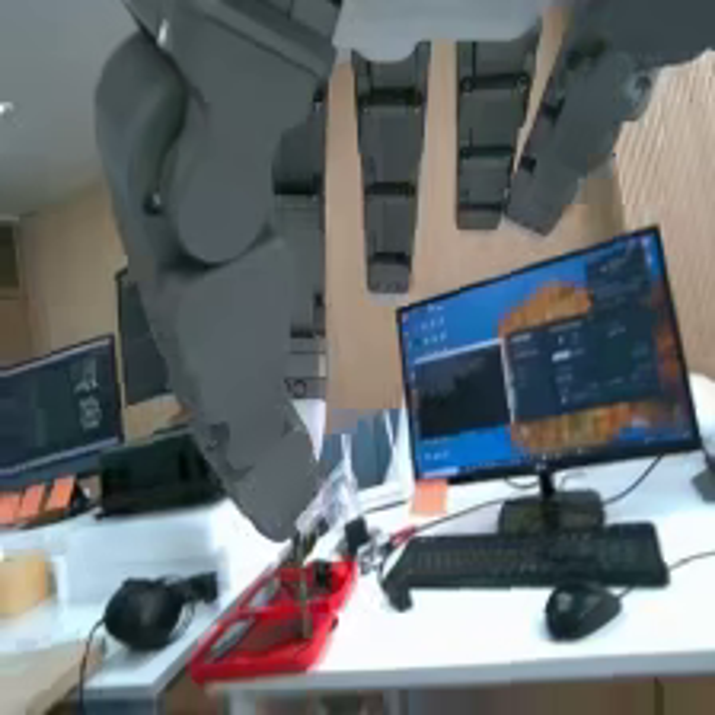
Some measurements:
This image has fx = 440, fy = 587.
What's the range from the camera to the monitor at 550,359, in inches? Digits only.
35.2
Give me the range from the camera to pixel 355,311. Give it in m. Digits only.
2.755
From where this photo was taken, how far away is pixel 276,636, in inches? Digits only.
27.8
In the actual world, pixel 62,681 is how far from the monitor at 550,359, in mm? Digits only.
984
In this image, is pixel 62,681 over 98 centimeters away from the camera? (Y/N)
N
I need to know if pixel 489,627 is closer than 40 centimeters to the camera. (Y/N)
N
